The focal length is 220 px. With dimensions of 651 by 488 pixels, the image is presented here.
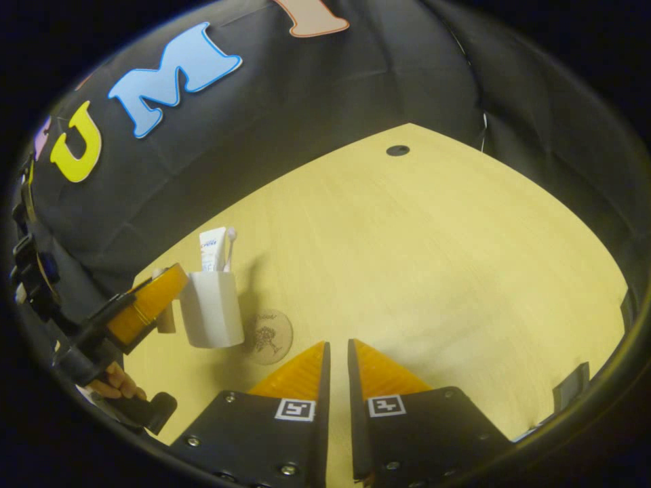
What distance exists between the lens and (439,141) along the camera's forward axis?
448mm

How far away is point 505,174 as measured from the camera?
0.295 metres

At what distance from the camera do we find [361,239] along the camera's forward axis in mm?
334

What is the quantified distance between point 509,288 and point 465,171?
279 millimetres

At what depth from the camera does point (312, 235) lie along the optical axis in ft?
1.265

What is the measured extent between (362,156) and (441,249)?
0.381 m

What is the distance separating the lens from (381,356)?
4.37 inches

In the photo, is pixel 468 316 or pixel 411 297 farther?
pixel 411 297

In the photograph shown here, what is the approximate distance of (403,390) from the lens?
0.247 ft

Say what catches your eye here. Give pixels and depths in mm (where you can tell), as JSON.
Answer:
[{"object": "white cup", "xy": [210, 309]}, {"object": "round wooden coaster", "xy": [269, 335], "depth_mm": 276}, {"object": "light wooden desktop", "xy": [440, 257], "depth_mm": 260}, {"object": "white toothpaste tube", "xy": [211, 249]}]

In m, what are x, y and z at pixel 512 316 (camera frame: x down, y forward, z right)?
(0.094, 0.166, 0.214)

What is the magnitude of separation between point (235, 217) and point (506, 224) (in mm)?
626

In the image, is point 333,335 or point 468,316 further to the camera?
point 333,335

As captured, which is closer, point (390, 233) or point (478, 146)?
point (390, 233)

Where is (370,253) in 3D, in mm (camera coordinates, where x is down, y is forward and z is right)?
(15, 311, 65)

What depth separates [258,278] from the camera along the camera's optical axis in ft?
1.207

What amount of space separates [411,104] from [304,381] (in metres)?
0.804

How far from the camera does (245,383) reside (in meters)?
0.239
